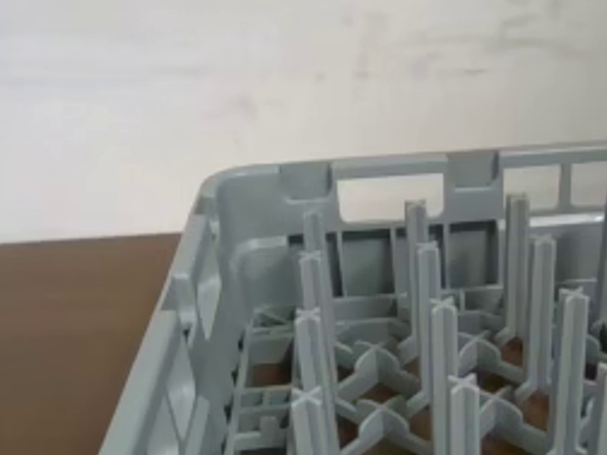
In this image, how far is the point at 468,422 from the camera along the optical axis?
10.31 inches

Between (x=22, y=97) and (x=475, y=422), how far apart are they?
46.4 centimetres

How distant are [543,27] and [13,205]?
0.42 metres

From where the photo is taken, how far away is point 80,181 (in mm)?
636

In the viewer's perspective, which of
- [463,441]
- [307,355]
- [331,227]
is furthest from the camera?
[331,227]

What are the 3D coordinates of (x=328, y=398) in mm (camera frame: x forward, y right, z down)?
(336, 11, 74)

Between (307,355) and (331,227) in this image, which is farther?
(331,227)

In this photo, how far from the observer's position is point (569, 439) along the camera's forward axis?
0.33 meters

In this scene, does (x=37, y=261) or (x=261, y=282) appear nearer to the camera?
(x=261, y=282)

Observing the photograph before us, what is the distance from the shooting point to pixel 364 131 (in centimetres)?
60.5

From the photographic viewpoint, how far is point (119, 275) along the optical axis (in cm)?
58.7

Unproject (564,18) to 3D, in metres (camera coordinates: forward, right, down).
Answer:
(0.562, 0.190, -0.152)

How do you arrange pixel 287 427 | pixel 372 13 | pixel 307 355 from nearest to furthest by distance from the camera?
pixel 307 355, pixel 287 427, pixel 372 13

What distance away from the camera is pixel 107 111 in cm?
61.3

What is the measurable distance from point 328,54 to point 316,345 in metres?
0.31

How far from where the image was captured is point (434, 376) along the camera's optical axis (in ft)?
1.12

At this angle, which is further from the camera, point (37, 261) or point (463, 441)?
point (37, 261)

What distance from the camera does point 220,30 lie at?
0.58 metres

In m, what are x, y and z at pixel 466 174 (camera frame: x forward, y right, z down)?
(0.457, 0.096, -0.031)

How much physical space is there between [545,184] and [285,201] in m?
0.16

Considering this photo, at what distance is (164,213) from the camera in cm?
64.2

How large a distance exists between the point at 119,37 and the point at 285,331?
26.4cm

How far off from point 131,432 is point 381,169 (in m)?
0.25
